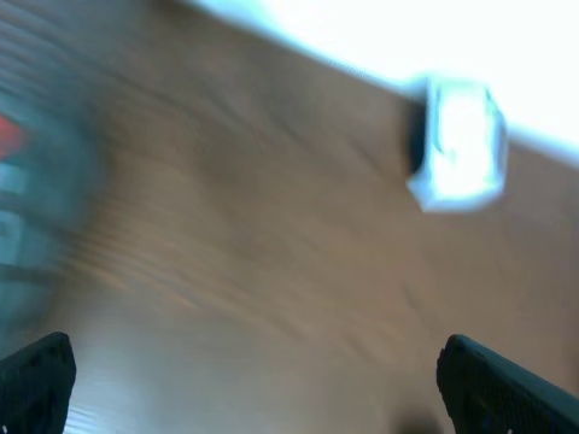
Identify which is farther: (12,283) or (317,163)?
(317,163)

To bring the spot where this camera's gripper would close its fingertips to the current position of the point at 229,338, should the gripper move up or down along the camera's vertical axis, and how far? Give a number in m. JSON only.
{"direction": "down", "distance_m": 0.095}

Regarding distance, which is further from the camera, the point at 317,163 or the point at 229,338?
the point at 317,163

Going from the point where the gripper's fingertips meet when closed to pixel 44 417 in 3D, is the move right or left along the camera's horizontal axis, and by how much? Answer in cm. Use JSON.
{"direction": "left", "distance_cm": 4.4}

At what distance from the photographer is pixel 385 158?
515mm

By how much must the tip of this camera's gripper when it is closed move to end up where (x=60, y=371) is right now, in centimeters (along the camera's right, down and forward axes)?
(-4.4, 0.2, -0.8)

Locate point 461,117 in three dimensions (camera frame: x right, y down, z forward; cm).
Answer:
(19.3, -11.2, 46.0)

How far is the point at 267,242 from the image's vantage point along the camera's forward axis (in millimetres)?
446

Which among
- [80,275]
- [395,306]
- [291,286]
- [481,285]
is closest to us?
[80,275]

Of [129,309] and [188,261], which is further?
[188,261]

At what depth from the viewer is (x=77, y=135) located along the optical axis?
402 millimetres

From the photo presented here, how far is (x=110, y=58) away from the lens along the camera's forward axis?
43.2cm

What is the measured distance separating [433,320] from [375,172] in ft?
0.632

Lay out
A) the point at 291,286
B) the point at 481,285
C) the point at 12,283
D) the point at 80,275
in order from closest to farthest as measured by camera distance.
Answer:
the point at 12,283 → the point at 80,275 → the point at 291,286 → the point at 481,285

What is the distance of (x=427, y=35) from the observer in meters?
0.458

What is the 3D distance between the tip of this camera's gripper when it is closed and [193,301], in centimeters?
33.1

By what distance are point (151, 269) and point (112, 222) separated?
64 millimetres

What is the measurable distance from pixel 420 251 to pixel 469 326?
11.0cm

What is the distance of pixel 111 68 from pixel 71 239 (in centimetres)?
20.1

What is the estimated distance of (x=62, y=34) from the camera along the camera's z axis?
0.420 meters

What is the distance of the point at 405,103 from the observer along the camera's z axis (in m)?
0.542

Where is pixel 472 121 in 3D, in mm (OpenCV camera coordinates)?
(206, -109, 464)

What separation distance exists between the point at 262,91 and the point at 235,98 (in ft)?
0.116

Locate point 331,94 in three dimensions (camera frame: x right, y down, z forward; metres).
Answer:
(0.052, -0.157, 0.509)

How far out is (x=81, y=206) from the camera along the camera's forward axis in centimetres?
39.1

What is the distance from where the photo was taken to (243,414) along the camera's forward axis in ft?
1.314

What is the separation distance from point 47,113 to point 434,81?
435 millimetres
